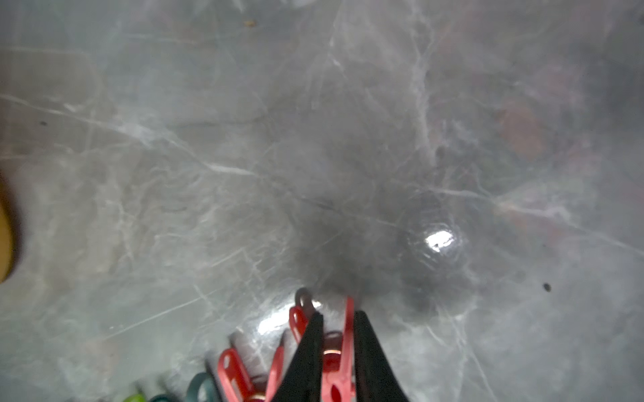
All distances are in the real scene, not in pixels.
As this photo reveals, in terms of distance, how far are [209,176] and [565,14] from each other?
6.20 inches

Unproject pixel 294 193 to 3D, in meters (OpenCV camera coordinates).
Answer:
(-0.017, -0.001, 0.103)

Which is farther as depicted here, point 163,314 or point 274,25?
point 163,314

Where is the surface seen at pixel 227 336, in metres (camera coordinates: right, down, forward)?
(-0.054, 0.068, 0.116)

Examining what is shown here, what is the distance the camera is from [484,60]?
3.53 inches

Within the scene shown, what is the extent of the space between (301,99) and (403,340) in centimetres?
11.5

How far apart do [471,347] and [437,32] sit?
13.1 centimetres

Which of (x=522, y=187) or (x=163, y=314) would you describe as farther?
(x=163, y=314)

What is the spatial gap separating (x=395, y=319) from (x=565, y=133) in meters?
0.103

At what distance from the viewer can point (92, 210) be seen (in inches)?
4.38

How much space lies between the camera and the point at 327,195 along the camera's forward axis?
102 millimetres

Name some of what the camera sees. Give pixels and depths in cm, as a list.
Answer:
- red clothespin [342, 355]: 10.5 cm

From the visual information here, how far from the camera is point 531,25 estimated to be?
87 mm

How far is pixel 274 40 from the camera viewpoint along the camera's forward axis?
94 millimetres

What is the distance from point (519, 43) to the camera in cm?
8.8

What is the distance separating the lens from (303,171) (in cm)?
10.1

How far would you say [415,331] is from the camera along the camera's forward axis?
0.108 metres
